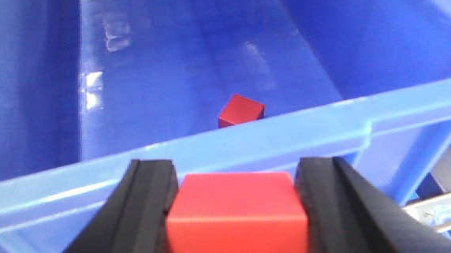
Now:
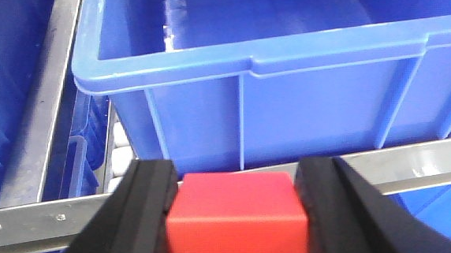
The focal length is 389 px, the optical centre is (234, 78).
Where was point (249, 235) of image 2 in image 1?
moved
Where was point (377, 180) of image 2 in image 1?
out of view
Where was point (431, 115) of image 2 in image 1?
[386, 185]
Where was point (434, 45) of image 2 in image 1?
[378, 131]
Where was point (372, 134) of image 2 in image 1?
hidden
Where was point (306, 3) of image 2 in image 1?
[244, 38]
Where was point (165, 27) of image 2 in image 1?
[81, 78]
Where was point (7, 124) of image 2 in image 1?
out of view
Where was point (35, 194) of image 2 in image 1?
out of view
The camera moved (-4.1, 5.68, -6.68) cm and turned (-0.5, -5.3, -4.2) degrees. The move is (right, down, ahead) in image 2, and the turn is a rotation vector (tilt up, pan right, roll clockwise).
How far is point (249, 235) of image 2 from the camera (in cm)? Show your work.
In image 1: it moved, so can't triangulate
Depth by eye ≈ 8.9 cm
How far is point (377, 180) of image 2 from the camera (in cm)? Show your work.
In image 1: out of view, so can't triangulate
Depth by eye ≈ 41.3 cm
